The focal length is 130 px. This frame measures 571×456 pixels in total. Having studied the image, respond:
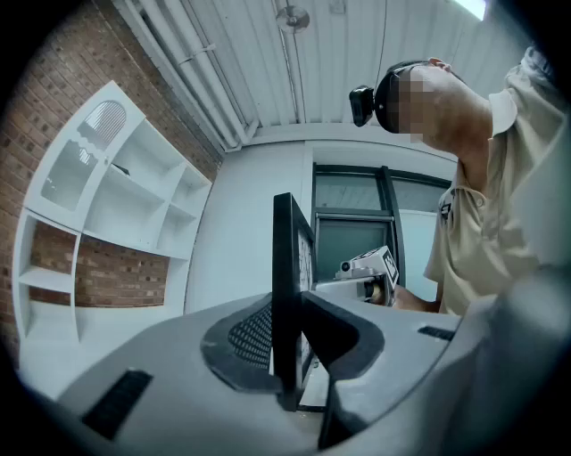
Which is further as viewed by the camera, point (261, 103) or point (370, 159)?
point (370, 159)

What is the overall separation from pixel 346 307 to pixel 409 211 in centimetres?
188.2

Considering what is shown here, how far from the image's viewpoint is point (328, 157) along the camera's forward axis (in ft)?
4.981

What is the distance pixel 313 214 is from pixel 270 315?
134.9 cm

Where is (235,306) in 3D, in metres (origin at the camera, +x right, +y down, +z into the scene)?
(-0.035, 0.055, 0.081)

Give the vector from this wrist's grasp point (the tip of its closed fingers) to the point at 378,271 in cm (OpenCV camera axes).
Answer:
(13.4, 1.5, 7.0)

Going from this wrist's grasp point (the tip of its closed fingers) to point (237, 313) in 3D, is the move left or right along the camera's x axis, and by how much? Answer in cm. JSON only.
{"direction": "left", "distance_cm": 3.8}

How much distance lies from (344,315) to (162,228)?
1.258 meters

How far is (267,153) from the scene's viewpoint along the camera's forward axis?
150.8 cm

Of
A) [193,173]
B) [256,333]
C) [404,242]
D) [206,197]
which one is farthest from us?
[404,242]

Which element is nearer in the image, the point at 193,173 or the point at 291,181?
the point at 193,173

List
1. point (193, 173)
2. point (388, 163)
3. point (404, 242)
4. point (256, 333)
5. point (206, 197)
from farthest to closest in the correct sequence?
1. point (388, 163)
2. point (404, 242)
3. point (206, 197)
4. point (193, 173)
5. point (256, 333)

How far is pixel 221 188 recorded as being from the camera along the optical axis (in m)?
1.456

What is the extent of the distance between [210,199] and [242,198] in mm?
439

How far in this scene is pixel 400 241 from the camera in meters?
1.153

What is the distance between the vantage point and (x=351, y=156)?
4.745 feet

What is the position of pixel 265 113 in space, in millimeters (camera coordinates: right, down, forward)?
(-258, -1369, 1330)

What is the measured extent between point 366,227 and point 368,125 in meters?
1.268

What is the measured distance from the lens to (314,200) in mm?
1479

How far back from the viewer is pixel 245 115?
4.406 feet

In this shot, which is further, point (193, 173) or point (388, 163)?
point (388, 163)

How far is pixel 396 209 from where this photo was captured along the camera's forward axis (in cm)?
126.4

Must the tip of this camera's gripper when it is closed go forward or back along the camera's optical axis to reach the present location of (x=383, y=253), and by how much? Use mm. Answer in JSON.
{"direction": "forward", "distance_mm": 85}

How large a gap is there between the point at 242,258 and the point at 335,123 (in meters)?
1.839

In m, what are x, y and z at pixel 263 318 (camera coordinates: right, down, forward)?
(-0.018, 0.069, 0.090)

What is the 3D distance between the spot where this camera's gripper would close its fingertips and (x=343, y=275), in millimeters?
157

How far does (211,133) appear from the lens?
126.3 cm
